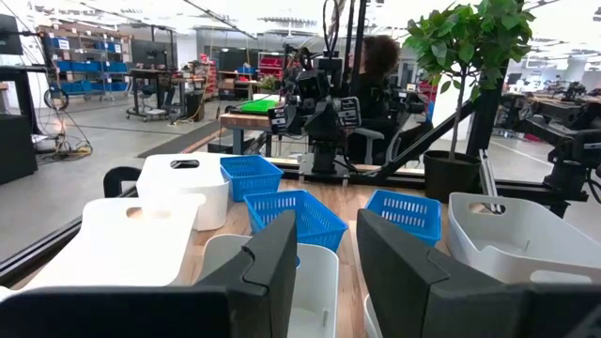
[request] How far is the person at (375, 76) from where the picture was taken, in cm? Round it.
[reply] 69 centimetres.
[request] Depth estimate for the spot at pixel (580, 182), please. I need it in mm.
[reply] 736 millimetres.
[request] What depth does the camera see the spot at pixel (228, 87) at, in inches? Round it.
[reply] 193 inches.
